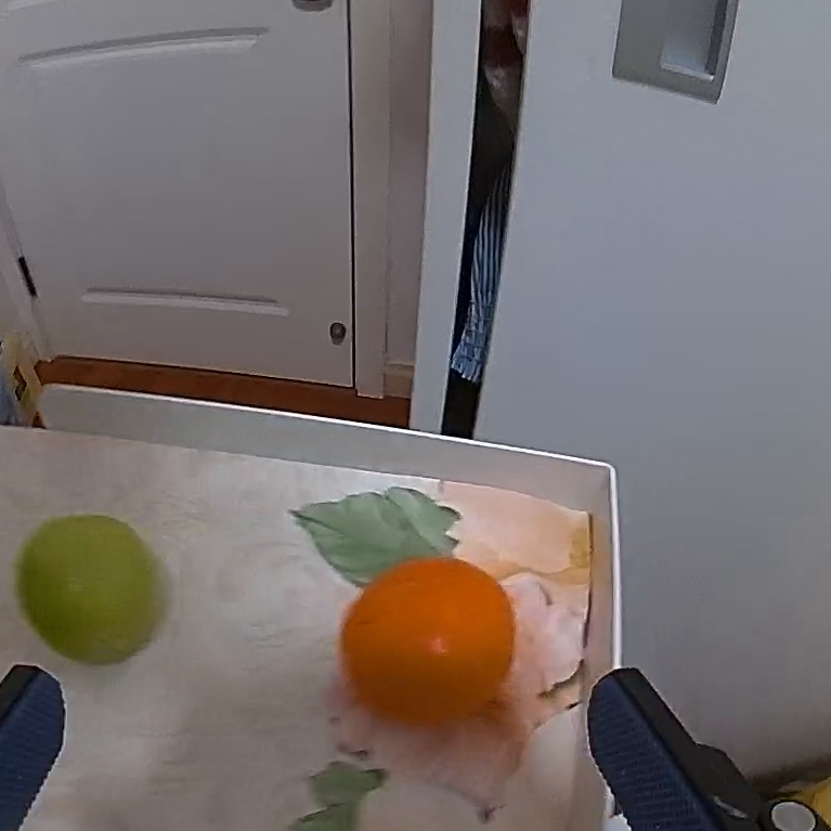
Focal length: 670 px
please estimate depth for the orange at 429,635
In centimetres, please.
19.9 cm
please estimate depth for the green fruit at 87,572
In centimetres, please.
21.9 cm
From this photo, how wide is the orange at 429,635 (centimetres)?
5.7 cm
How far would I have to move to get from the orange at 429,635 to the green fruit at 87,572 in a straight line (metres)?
0.117 m
